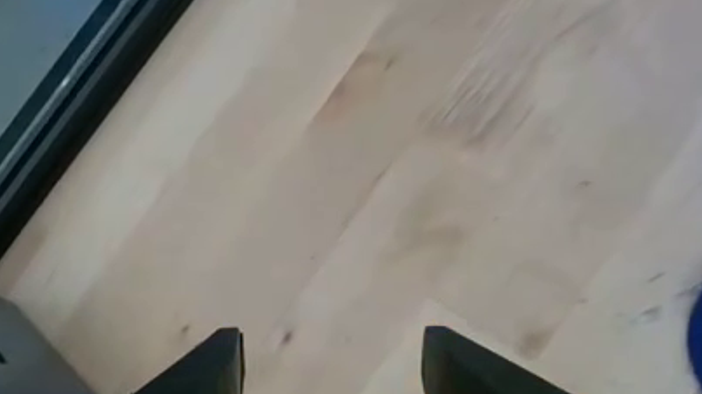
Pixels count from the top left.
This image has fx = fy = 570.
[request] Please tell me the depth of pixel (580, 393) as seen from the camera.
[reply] Somewhere near 211 millimetres.
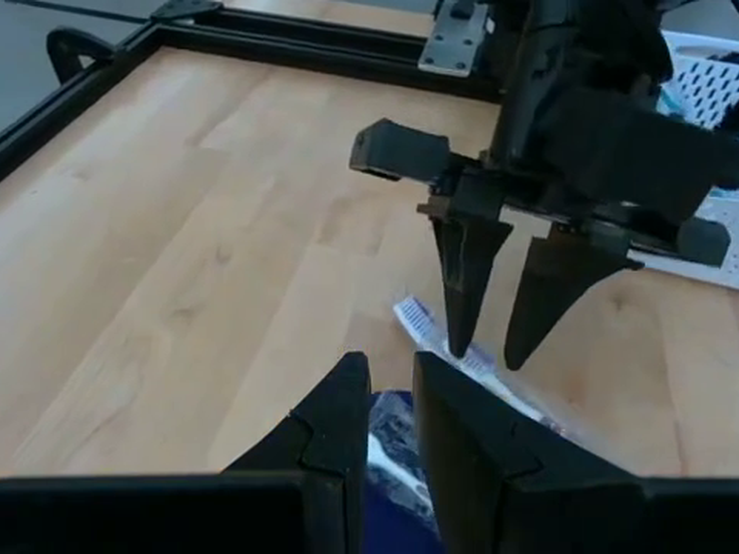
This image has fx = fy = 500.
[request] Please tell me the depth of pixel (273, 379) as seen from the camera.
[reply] Somewhere near 277 millimetres.
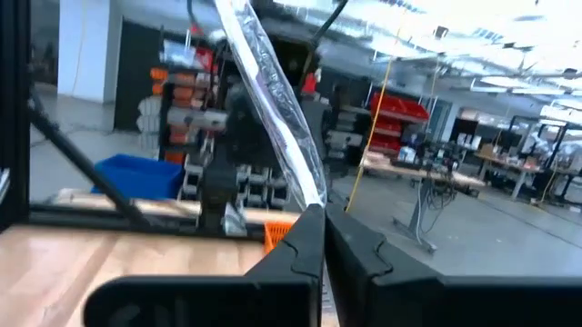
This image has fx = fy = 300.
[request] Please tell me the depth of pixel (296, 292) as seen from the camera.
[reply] Somewhere near 34 millimetres.
